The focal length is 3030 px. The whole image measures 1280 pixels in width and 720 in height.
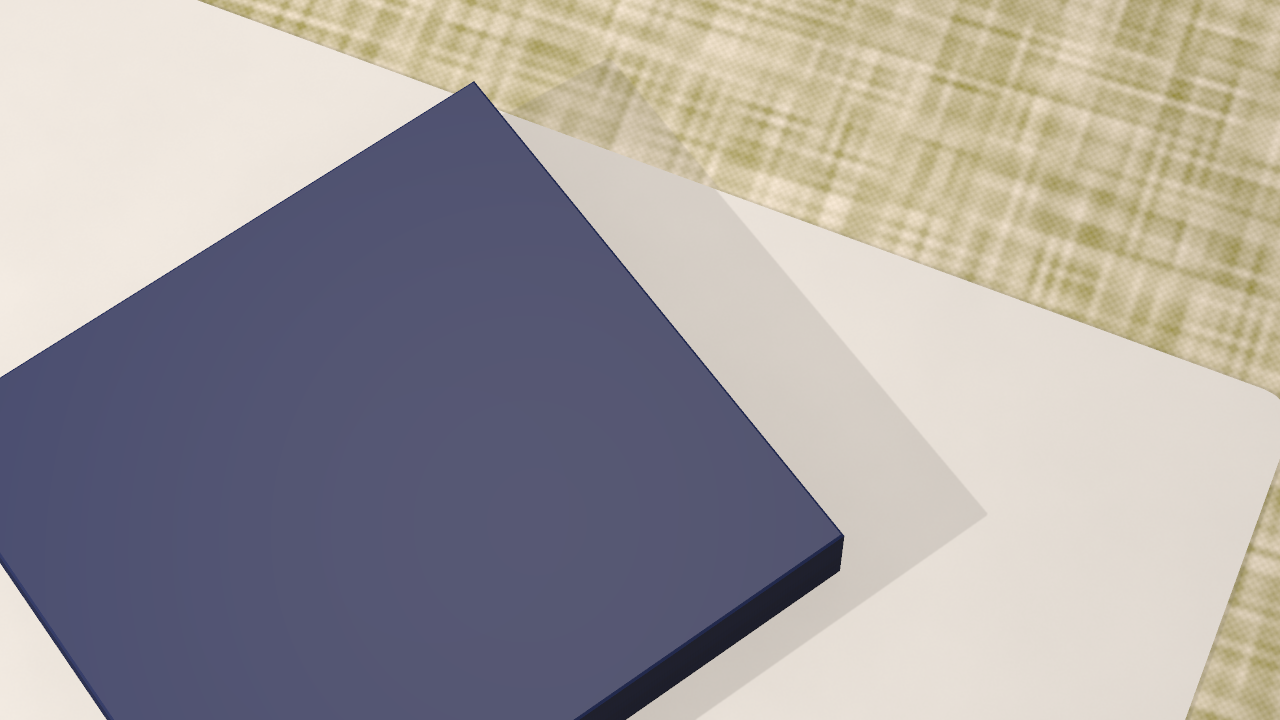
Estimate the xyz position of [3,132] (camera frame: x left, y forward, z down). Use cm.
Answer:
(21.8, 103.8, -7.8)

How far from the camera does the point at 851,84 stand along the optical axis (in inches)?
41.03

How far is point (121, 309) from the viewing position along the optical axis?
973 millimetres

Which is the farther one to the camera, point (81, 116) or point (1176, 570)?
point (81, 116)

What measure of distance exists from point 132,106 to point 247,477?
164 millimetres

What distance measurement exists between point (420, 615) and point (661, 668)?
76mm

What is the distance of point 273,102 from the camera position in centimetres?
104.1

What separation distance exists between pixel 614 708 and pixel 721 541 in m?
0.061

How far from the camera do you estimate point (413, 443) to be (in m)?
0.952

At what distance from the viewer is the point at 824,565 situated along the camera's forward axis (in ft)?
3.113

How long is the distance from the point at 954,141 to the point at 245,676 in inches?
12.02

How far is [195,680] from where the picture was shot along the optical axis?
36.19 inches

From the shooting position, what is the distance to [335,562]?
935mm

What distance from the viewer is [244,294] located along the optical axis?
0.975 metres

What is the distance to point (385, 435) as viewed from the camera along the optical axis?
953mm

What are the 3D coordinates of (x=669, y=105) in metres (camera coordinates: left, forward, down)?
(-0.010, 1.040, -0.087)

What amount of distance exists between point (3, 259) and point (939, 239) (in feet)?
1.031

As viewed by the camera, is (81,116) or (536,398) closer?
(536,398)

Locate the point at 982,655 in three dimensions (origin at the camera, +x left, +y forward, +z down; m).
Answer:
(-0.108, 0.952, 0.093)

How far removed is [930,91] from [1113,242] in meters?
0.083
